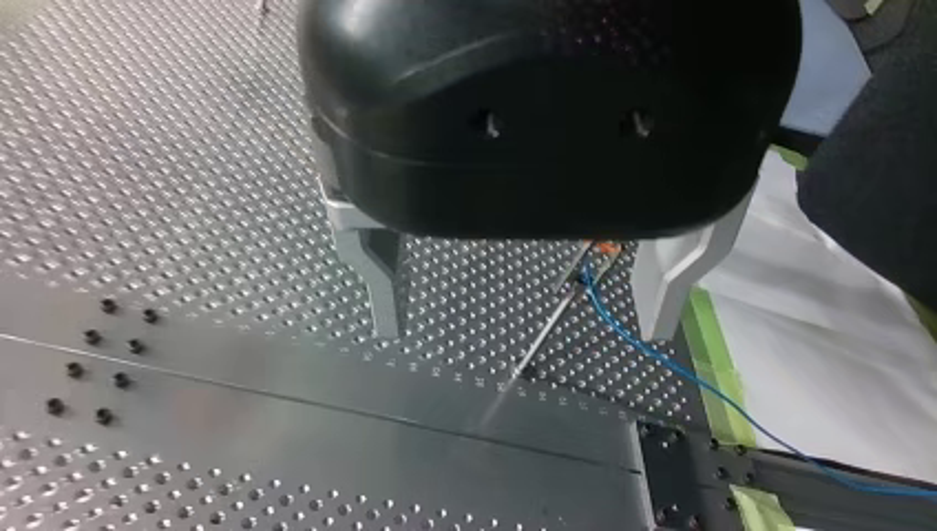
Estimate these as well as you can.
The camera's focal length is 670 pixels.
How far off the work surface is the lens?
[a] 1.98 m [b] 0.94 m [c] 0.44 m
[c]
